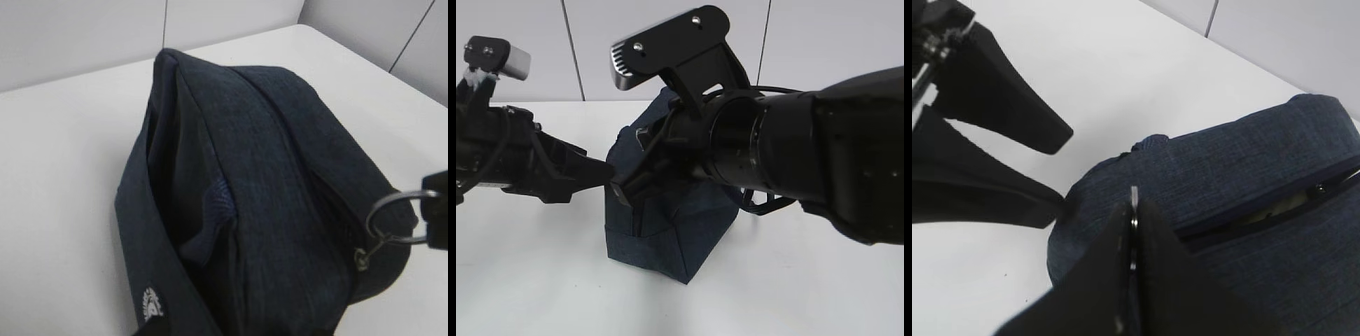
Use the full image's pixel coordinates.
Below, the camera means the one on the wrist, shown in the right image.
Estimate how far from the lens point x=1275, y=76 is. Measure in mm. Answer: about 533 millimetres
If I'm looking through this camera, how far away is point x=959, y=324? Measure in mm. Answer: about 302 millimetres
Which of point x=1184, y=255 and point x=1328, y=94 is the camera farther from? Answer: point x=1328, y=94
I'd like to know which is nearer the camera: point x=1126, y=182 or point x=1246, y=86. Answer: point x=1126, y=182
Estimate depth: point x=943, y=296. Measure in mm. Answer: about 315 millimetres
Please compute the straight-line distance between point x=1126, y=182 and point x=959, y=324. Measure in mm. Answer: about 240 millimetres
For the log: distance between point x=1184, y=255 and point x=1246, y=86? Measure in mm. Answer: about 473 millimetres
